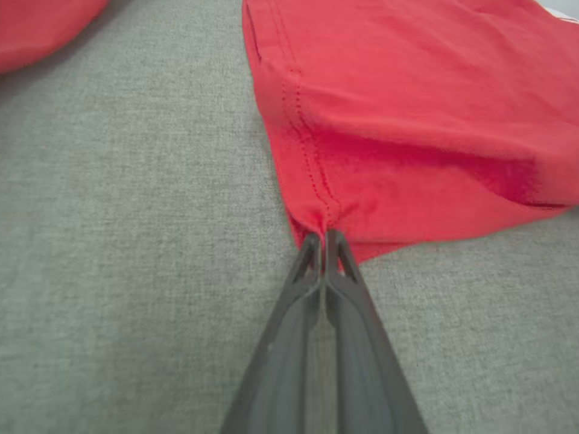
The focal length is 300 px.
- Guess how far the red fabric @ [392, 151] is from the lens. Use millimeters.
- 124 millimeters
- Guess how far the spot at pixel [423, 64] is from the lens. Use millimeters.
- 159 millimeters
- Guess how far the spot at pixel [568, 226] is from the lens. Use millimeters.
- 119 millimeters
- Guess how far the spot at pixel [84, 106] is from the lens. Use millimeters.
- 123 millimeters
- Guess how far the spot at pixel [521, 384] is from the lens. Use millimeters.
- 93 millimeters
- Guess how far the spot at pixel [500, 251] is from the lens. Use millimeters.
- 110 millimeters
